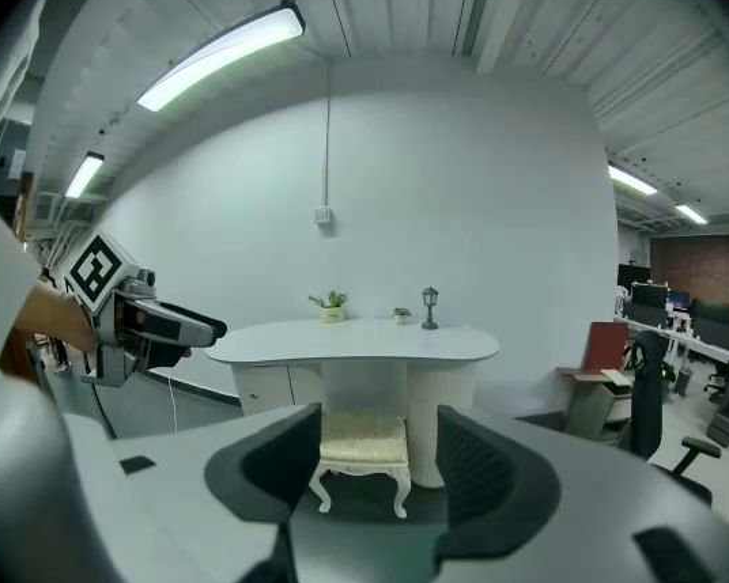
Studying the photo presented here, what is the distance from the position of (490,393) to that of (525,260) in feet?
2.849

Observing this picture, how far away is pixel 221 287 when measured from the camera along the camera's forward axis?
1.354 metres

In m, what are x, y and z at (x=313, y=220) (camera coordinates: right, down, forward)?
(-0.306, -0.425, 1.196)

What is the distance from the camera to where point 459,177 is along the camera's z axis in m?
1.037

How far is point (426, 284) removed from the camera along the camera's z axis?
3.668 ft

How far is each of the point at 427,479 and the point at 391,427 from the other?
39.4cm

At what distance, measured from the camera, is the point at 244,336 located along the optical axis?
886 mm

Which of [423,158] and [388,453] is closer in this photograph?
[388,453]

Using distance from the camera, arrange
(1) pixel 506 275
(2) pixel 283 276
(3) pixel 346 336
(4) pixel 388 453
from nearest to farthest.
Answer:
1. (4) pixel 388 453
2. (3) pixel 346 336
3. (1) pixel 506 275
4. (2) pixel 283 276

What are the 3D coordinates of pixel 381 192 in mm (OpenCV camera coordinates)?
(92, -569, 1117)

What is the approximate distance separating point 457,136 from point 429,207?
506mm

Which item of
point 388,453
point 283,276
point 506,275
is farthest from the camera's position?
point 283,276

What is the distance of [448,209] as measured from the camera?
106.4cm

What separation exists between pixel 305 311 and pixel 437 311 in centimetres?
79.3

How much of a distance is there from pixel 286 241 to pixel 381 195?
63.6 cm

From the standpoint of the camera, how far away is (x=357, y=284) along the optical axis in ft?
3.879

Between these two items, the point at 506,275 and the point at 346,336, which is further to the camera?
the point at 506,275

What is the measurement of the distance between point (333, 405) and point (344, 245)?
3.422ft

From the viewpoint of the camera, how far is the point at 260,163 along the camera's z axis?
1226 mm

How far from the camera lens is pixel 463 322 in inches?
43.20

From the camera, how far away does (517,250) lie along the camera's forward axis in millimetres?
1012

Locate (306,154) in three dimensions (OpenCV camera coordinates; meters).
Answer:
(-0.372, -0.874, 1.169)
